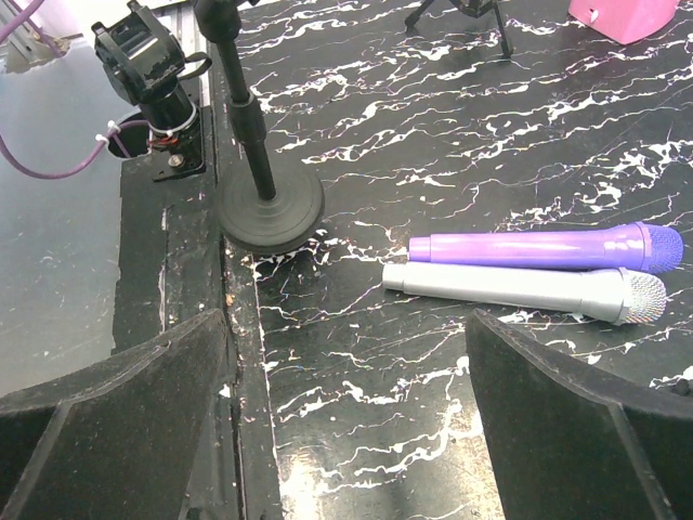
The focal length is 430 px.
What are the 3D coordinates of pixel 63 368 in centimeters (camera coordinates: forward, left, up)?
(42.4, 28.6, -10.5)

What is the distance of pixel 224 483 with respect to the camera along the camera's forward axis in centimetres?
35.5

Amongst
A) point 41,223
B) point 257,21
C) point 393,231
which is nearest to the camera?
point 393,231

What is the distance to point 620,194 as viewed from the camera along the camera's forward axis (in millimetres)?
439

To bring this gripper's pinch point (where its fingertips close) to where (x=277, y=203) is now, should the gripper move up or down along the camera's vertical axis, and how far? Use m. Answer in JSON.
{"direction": "up", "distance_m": 0.079}

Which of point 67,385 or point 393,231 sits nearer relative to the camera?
point 67,385

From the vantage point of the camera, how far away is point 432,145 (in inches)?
19.89

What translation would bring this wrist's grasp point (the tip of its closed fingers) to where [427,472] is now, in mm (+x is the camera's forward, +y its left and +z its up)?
(186, -65, -146)

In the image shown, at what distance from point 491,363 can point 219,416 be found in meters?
0.33

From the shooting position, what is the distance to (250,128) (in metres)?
0.31

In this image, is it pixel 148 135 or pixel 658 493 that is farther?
pixel 148 135

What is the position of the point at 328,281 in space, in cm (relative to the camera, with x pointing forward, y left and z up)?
(43.4, 1.9, -1.7)

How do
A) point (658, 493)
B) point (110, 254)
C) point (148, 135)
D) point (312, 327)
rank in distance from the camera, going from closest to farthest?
1. point (658, 493)
2. point (312, 327)
3. point (110, 254)
4. point (148, 135)

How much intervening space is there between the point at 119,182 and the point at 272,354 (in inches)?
12.90

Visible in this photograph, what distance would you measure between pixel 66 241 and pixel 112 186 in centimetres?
8.8

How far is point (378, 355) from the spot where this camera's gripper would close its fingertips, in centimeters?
24.9

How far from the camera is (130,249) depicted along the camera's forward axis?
488 millimetres

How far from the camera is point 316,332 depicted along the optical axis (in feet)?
1.34

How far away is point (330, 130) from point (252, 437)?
1.210ft

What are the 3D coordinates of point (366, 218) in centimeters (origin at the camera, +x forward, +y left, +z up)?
(46.6, -2.1, 5.0)

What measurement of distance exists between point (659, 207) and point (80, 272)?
62.8cm

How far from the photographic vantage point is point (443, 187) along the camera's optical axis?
47.2 centimetres

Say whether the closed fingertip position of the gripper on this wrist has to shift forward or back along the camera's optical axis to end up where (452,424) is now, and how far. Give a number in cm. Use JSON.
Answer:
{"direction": "forward", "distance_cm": 20.2}

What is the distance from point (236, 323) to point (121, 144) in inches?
13.29

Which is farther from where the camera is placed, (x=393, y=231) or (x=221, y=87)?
(x=221, y=87)

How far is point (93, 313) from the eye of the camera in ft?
1.48

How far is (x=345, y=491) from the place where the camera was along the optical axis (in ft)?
1.10
